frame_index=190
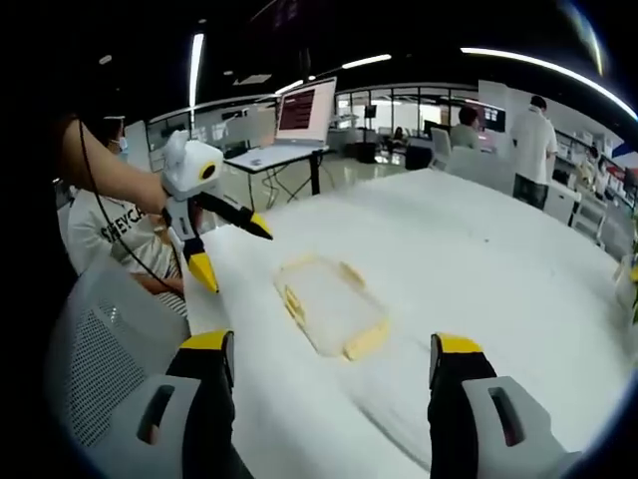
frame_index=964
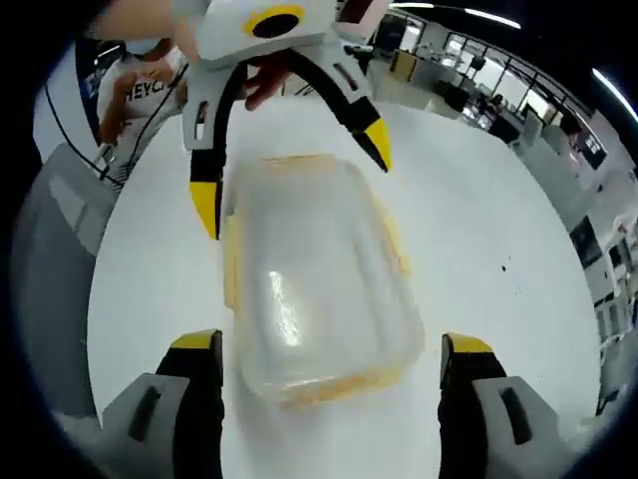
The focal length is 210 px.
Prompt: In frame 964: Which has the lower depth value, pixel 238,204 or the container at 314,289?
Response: The container at 314,289

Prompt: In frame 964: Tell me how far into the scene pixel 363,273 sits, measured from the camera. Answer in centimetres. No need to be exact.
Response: 21 cm

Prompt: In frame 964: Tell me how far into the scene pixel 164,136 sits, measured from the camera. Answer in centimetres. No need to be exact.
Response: 31 cm

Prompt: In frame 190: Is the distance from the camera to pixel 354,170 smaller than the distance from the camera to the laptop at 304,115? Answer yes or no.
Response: No

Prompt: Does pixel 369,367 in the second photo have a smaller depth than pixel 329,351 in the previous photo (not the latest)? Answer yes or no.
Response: Yes

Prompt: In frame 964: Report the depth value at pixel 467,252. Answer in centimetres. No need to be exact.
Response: 24 cm

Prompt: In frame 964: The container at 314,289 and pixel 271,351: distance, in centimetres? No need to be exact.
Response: 7 cm

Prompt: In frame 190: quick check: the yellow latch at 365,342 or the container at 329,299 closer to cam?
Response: The yellow latch

